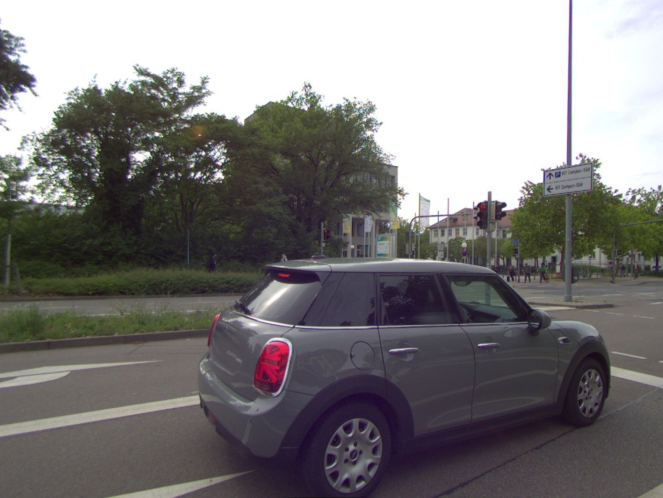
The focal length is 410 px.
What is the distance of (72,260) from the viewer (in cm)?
2173

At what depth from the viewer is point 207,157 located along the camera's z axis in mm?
23127

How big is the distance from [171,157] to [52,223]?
762 cm

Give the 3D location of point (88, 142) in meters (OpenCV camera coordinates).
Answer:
(-14.93, -6.26, 24.99)

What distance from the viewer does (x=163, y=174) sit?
24249 millimetres

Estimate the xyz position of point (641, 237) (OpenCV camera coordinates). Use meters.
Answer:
(37.79, -1.36, 50.09)

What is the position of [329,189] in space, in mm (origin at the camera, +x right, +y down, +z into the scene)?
(-235, -5058, 36416)

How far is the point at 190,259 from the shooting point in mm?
24180

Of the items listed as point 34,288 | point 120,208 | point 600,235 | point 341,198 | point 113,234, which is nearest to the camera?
point 34,288

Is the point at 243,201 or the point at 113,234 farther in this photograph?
the point at 243,201

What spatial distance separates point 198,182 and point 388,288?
26430 millimetres

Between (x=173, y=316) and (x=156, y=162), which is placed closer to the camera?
(x=173, y=316)

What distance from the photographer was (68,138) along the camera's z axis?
2102 centimetres

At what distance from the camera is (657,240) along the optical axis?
56279 millimetres

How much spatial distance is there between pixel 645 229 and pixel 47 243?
62485 mm

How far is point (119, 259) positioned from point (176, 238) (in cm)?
354

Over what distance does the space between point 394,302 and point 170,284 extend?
49.5 feet

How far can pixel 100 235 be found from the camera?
73.3ft

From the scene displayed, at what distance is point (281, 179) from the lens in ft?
109

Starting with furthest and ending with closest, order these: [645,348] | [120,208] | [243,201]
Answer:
[243,201], [120,208], [645,348]

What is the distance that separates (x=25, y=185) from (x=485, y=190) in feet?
52.2

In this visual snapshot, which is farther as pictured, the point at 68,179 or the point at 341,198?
the point at 341,198

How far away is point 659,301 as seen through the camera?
14890 millimetres
